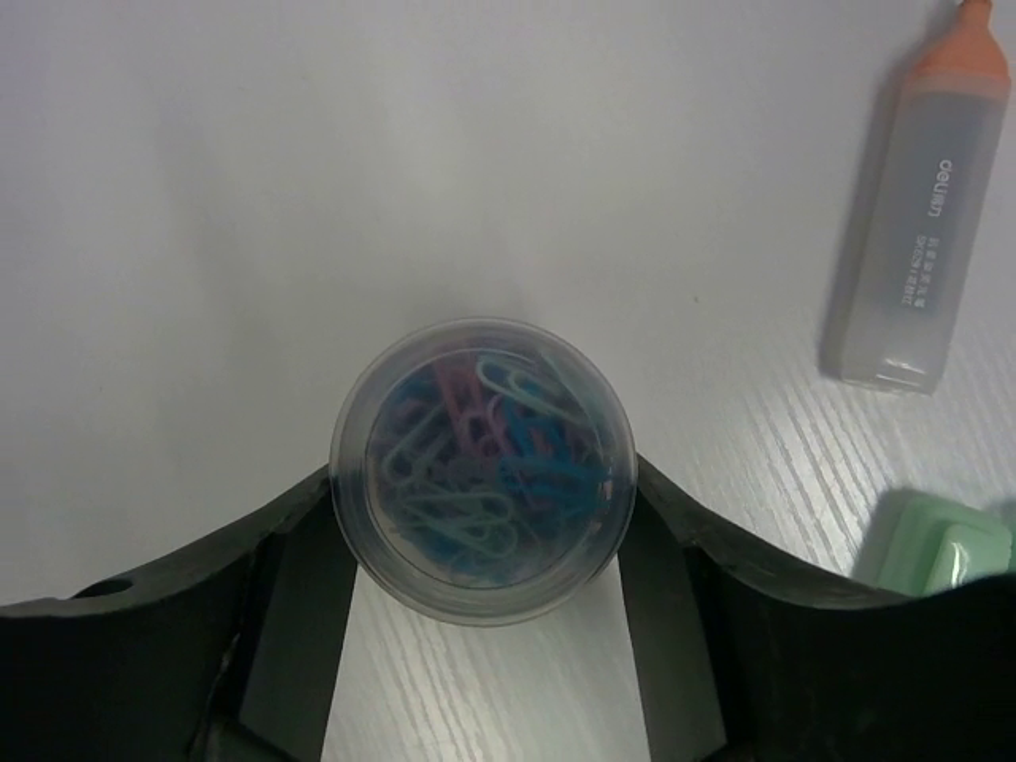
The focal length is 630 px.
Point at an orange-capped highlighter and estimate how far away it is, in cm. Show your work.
Location: (919, 238)
Endpoints: (882, 182), (980, 205)
Size in the image = sqrt((980 - 882)**2 + (205 - 182)**2) = 101 px
Actual size ~ 2.4 cm
Depth = focal length * actual size / size in the image = 630 * 2.4 / 101 = 15.0 cm
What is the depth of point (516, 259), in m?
0.173
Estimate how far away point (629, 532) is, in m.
0.126
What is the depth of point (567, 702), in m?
0.168
